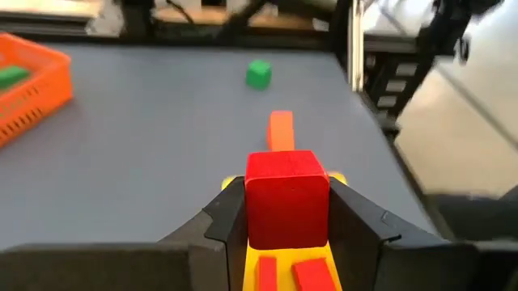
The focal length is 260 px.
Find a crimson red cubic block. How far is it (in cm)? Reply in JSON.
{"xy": [267, 262], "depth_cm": 21.9}
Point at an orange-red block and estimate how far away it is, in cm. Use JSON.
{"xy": [279, 130], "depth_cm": 32.0}
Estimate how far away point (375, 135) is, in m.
0.376
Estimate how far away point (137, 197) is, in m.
0.274
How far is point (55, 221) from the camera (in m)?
0.248
